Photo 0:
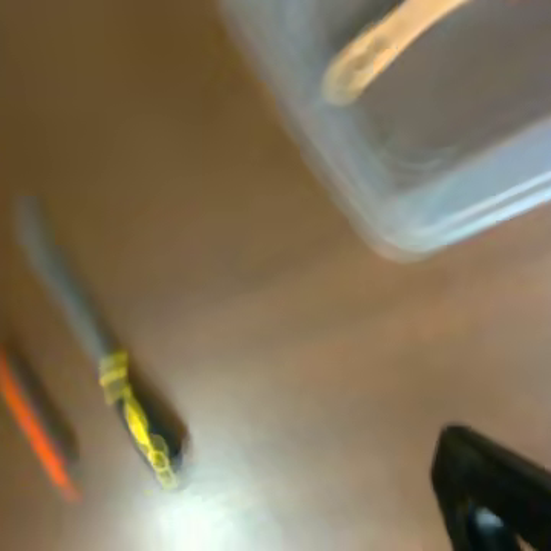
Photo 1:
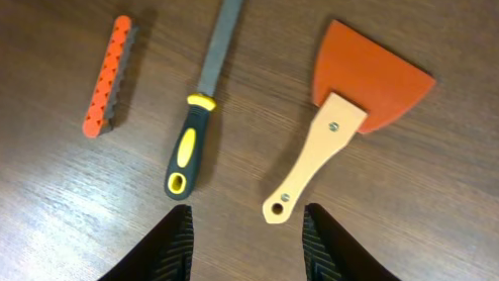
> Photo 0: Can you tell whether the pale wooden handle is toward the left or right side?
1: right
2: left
1: right
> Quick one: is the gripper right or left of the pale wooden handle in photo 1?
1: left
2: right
1: left
